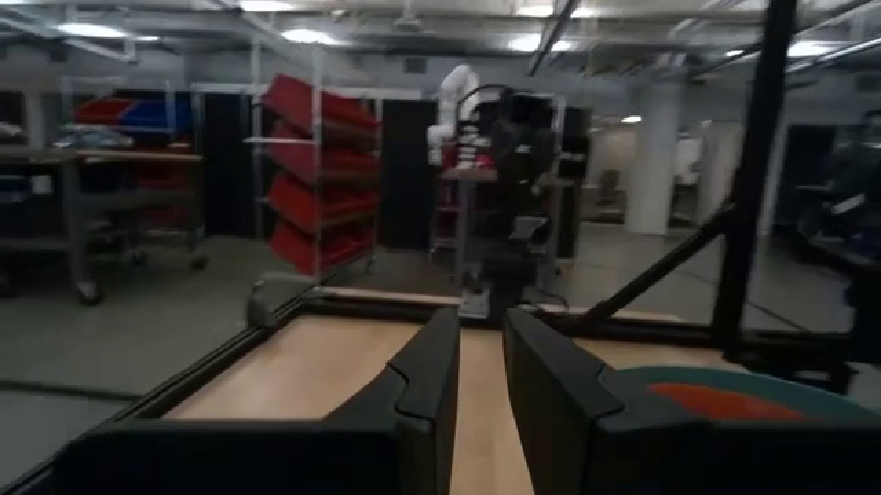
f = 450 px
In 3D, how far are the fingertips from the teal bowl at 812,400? ~25.9 centimetres.
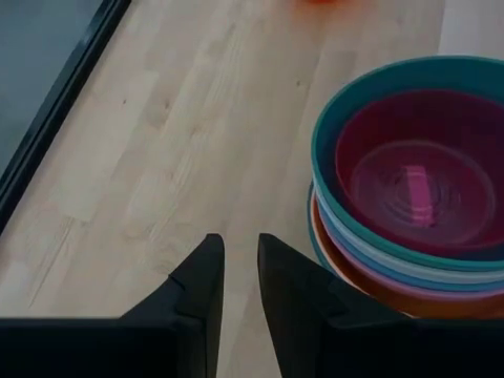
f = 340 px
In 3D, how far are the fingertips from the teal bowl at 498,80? ~22.1 centimetres.
